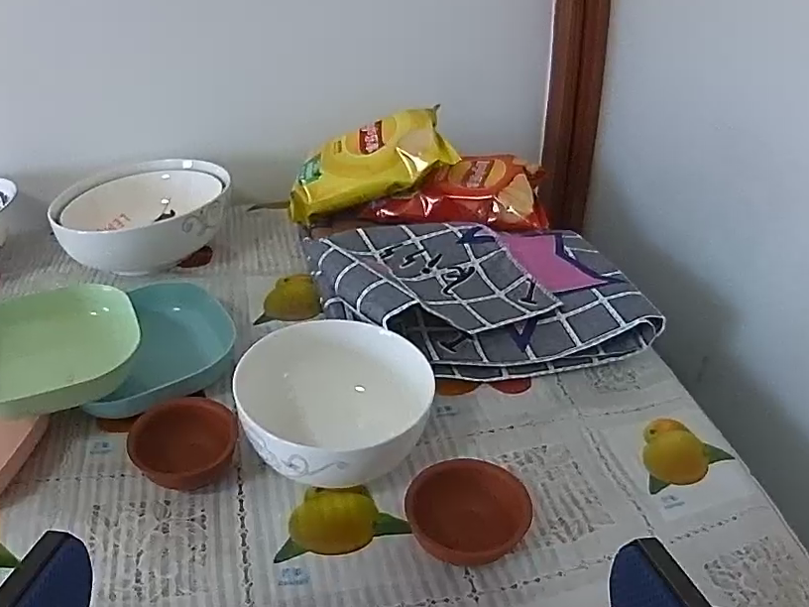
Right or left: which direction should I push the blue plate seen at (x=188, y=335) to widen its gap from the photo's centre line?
left

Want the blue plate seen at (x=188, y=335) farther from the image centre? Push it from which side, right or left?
right

